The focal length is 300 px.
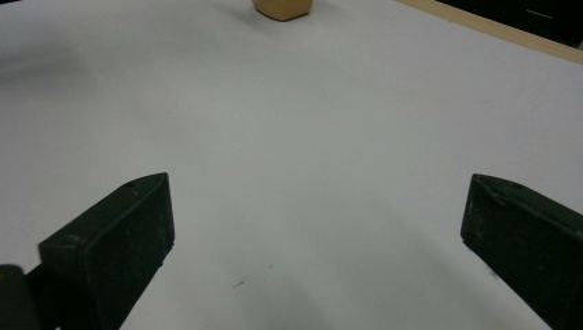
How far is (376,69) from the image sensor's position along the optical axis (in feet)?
0.975

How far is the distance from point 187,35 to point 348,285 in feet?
1.076

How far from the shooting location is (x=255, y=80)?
28.5 centimetres

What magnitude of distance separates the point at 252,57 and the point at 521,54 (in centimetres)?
28.6

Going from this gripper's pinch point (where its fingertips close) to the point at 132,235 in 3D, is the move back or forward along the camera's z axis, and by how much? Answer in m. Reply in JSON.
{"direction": "back", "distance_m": 0.044}

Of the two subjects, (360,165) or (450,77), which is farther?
(450,77)

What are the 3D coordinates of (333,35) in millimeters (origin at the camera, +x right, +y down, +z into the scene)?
(50, -152, 349)

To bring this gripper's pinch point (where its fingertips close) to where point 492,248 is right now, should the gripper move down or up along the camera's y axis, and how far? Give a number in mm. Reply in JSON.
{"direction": "down", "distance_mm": 17}

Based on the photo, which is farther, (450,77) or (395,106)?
(450,77)

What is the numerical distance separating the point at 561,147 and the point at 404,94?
0.397ft

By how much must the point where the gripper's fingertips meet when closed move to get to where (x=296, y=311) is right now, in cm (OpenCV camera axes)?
(-0.6, 6.6, 3.5)

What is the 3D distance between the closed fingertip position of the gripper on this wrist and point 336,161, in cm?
10.4

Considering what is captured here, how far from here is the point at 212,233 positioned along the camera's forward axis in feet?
0.578

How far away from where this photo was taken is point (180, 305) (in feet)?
0.489

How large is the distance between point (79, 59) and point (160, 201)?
12.73 inches

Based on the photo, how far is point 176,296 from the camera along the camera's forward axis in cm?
15.2

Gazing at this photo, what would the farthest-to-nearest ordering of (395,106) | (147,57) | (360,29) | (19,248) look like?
(360,29)
(147,57)
(395,106)
(19,248)

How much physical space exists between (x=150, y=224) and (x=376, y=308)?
0.392 feet

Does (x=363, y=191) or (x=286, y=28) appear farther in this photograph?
(x=286, y=28)

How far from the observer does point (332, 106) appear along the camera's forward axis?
25.7 cm

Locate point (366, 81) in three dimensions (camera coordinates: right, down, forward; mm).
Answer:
(71, -78, 282)

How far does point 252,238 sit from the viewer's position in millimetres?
174

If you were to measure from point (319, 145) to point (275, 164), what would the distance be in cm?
3.8

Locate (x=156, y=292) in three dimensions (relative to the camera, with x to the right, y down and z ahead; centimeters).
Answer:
(-7.0, 6.6, 15.3)

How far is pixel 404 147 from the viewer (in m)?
0.223

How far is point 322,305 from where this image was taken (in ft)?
0.488

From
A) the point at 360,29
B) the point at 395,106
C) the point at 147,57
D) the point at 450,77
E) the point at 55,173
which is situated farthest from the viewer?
the point at 360,29
